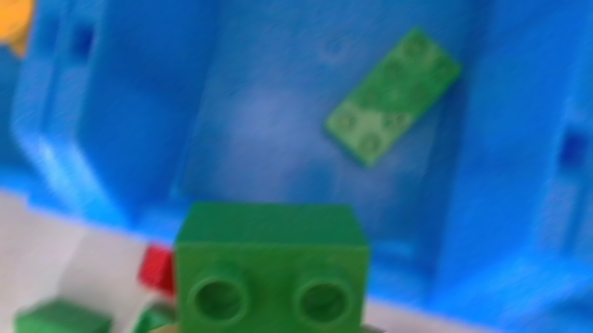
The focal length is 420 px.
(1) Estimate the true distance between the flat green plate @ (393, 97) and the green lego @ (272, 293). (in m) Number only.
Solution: 0.158
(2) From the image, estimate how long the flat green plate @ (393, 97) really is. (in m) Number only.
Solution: 0.065
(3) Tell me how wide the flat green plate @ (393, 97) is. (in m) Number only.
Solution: 0.033
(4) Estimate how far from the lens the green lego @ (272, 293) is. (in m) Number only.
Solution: 0.070
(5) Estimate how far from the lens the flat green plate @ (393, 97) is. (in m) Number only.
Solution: 0.201
